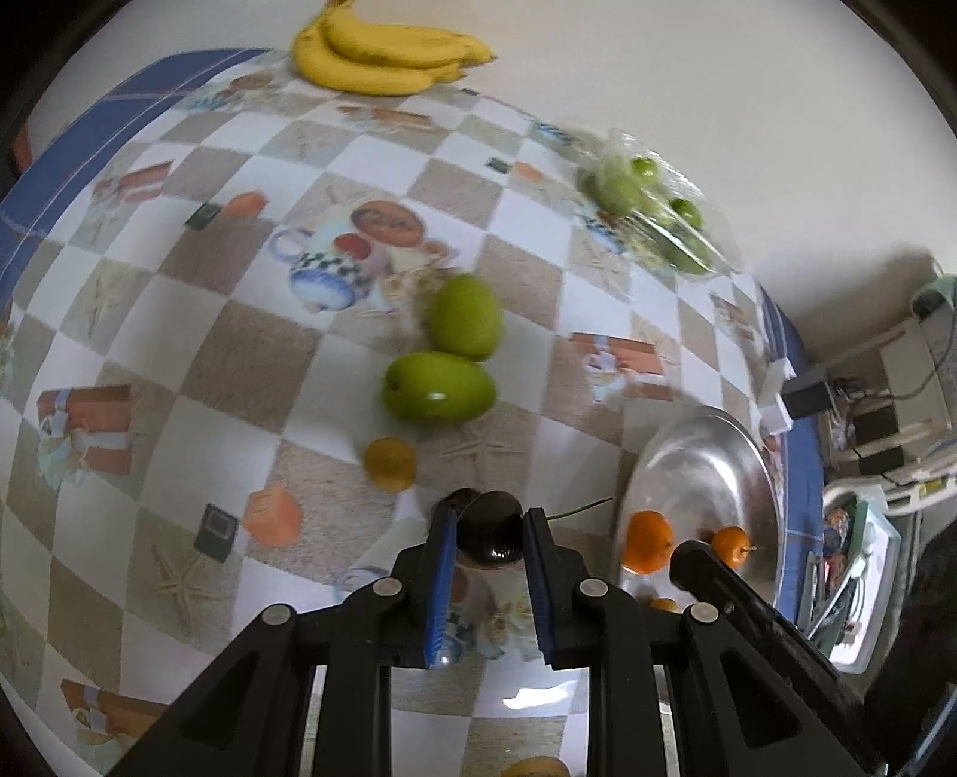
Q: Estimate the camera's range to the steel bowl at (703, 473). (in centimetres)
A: about 26.9 cm
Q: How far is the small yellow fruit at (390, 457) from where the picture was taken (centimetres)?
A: about 16.1 cm
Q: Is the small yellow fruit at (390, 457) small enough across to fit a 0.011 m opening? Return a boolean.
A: false
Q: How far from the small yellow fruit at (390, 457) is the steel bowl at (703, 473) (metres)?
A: about 0.252 m
